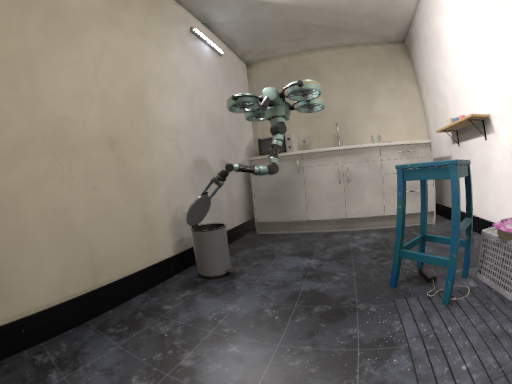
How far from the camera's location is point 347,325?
73.0 cm

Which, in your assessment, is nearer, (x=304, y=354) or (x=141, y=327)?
(x=304, y=354)

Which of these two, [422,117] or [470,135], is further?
[422,117]

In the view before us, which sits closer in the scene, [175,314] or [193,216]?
[175,314]

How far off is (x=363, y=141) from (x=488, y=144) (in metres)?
1.66

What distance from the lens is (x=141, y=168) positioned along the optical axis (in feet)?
4.17

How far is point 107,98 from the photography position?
1.00 metres

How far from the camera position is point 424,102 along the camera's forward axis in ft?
7.03

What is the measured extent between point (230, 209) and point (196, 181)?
0.64 meters

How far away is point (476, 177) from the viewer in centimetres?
124.4

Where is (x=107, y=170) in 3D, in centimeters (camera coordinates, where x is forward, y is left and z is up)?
(102.7, 83.3, 12.1)

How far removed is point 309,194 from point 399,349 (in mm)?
1885

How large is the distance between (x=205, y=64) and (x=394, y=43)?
268.1 cm

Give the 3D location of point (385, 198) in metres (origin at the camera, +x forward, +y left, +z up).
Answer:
(2.010, -1.353, -0.068)

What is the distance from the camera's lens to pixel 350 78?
2.54 m

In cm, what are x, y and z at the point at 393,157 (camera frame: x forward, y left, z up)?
(194.5, -143.0, 35.9)

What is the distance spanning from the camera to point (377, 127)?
2478 mm

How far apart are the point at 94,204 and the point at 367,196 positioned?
2322 millimetres

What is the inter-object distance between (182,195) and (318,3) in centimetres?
240.7

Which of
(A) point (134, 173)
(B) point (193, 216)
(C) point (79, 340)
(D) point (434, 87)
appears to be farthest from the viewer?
(D) point (434, 87)

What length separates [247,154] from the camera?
2.89m

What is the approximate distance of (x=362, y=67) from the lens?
8.041ft

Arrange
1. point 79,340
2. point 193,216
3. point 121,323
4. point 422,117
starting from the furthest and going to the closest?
point 422,117
point 193,216
point 121,323
point 79,340
